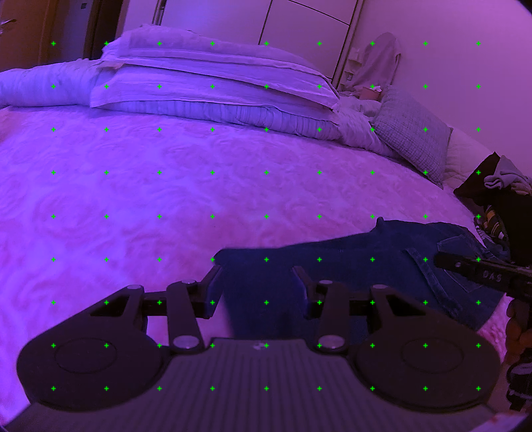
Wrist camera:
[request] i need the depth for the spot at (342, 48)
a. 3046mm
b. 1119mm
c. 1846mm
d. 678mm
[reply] c.
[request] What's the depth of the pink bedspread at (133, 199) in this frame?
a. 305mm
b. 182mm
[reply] a.
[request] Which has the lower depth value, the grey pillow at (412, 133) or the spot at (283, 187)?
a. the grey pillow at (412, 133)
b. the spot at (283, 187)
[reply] b.
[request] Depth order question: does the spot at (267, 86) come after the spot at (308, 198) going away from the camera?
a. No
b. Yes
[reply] b.
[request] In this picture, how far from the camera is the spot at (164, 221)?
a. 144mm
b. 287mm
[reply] b.
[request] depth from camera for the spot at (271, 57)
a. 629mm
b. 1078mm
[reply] a.
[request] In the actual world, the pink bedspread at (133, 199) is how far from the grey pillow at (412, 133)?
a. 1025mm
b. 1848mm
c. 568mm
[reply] a.
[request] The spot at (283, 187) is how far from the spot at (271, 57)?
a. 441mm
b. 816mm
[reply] a.
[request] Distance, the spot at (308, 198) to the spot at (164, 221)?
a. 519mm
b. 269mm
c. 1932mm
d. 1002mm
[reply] b.
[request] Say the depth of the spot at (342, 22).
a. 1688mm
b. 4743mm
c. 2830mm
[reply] a.
